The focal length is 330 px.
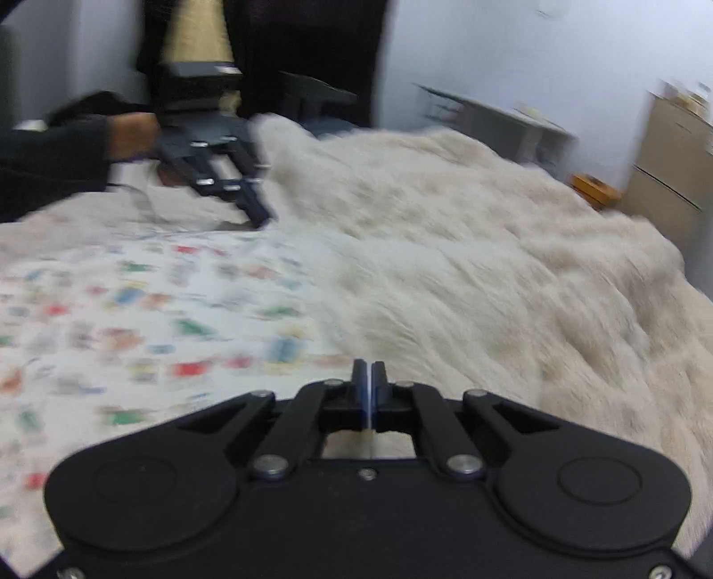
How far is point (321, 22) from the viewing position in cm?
156.2

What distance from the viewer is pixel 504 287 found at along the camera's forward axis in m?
0.313

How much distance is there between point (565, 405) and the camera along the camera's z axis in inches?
8.85

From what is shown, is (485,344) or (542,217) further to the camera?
(542,217)

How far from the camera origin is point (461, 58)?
6.662 feet

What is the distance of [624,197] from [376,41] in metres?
1.861

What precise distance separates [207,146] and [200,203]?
0.380 metres

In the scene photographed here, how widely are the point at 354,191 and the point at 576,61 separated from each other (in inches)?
72.54

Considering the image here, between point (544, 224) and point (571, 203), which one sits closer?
point (544, 224)

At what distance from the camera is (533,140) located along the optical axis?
140.3cm

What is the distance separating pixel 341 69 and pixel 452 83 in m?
0.938

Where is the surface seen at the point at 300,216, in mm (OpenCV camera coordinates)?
(-120, -135, 568)

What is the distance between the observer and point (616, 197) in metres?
1.163

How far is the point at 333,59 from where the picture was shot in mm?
1771

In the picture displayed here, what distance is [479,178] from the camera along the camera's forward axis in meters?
0.790

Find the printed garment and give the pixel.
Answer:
(134,321)

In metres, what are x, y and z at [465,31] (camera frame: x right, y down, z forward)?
(0.756, -2.031, 1.895)

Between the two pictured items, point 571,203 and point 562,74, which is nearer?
point 571,203
